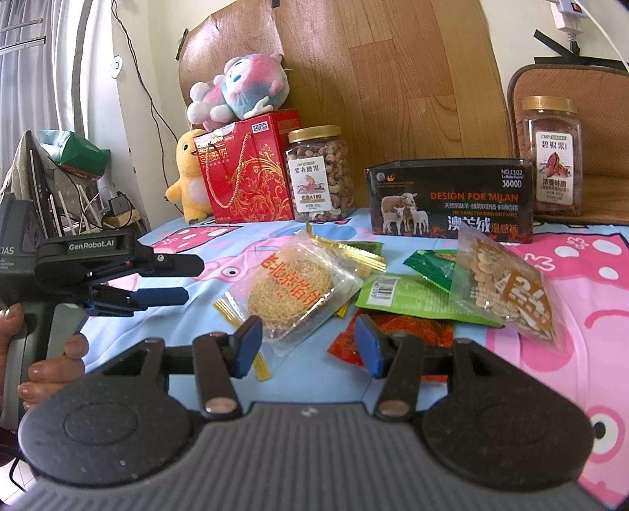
the spot at pixel (163, 92) camera range: 77 centimeters.
the spot at pixel (304, 61) z distance from camera: 53 centimeters.
farthest of the spot at pixel (311, 330) and the spot at pixel (137, 396): The spot at pixel (311, 330).
